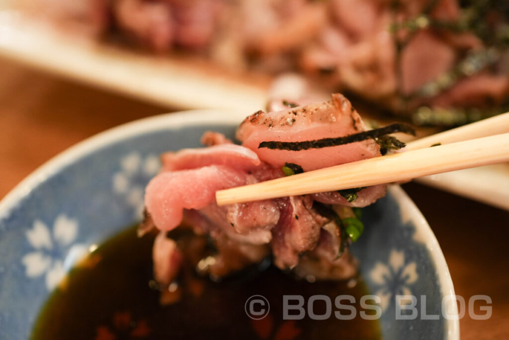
How much greater is the camera distance to the pink raw meat slice @ (187, 191) than to the spot at (415, 167)?

The pink raw meat slice @ (187, 191) is farther by 22 mm.

Does the spot at (163, 253) or the nori seaweed strip @ (339, 140) sit farther from the camera?

The spot at (163, 253), it's more distant.

How far into the scene is the spot at (130, 265), counting from the camera?

About 184 mm.

At what distance from the camera does the spot at (20, 220) appear?

Depth: 167 mm.

